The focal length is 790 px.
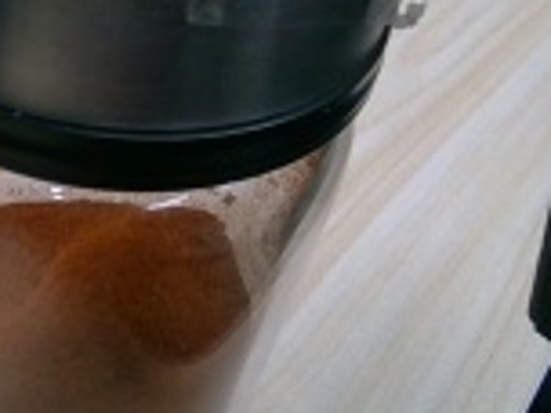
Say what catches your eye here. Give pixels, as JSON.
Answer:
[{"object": "steel-lid jar", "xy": [110, 143]}]

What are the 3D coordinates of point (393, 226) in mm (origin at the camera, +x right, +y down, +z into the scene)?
(24, 4, 178)

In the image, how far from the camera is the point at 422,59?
0.23m

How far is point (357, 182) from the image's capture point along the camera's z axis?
7.27 inches

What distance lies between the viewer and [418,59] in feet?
0.74

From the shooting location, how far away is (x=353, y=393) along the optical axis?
0.15 meters

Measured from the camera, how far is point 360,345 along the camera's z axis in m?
0.15

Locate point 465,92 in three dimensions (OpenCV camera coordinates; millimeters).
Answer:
(47, -30, 217)

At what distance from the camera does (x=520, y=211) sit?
0.19m

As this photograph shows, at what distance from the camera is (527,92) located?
0.727ft

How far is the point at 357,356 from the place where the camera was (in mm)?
153
